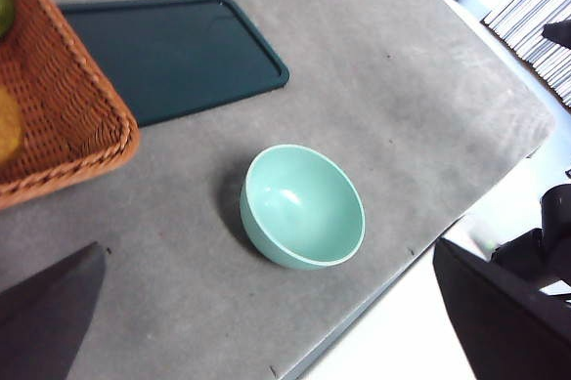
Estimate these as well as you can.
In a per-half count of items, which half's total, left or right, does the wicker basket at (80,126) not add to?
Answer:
Right
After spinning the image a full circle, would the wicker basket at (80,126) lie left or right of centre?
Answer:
Left
